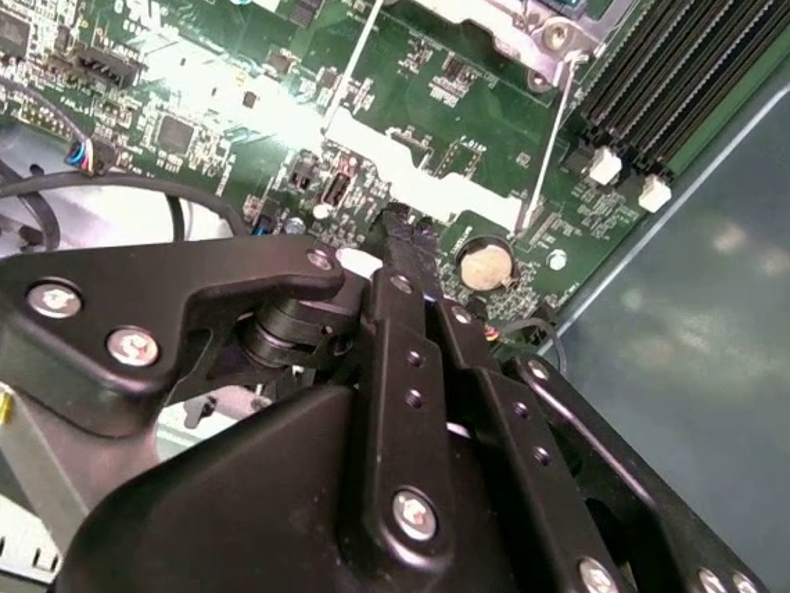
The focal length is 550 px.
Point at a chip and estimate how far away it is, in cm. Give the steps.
Location: (11, 31)
Edges: (5, 54), (13, 15)
Span in the image = sqrt((13 - 5)**2 + (54 - 15)**2) = 40 px
Real span ~ 1.3 cm
Distance = focal length * real span / span in the image = 550 * 1.3 / 40 = 17.9 cm
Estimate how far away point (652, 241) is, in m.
0.194
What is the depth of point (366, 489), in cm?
6.4
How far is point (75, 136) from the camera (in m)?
0.189
